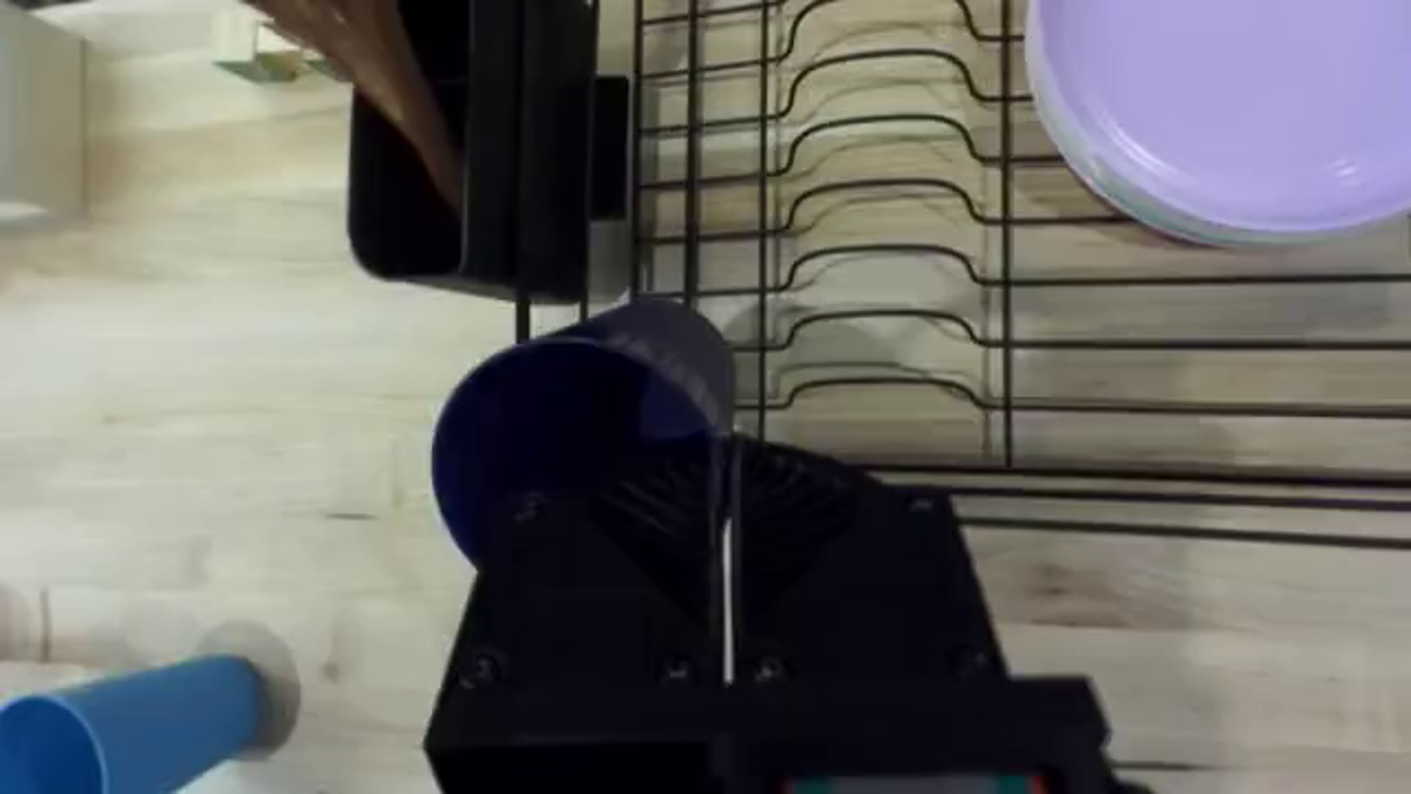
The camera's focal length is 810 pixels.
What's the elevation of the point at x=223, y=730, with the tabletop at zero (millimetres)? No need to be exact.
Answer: 30 millimeters
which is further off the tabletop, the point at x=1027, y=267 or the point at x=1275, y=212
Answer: The point at x=1275, y=212
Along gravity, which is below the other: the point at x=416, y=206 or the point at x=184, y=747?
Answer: The point at x=184, y=747
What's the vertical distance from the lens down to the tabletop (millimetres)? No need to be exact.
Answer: 389 millimeters
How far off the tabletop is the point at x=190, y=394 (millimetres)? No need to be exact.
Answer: 0 millimeters
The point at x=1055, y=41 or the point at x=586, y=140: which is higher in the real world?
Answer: The point at x=1055, y=41
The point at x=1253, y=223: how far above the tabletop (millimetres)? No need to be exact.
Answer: 70 millimeters
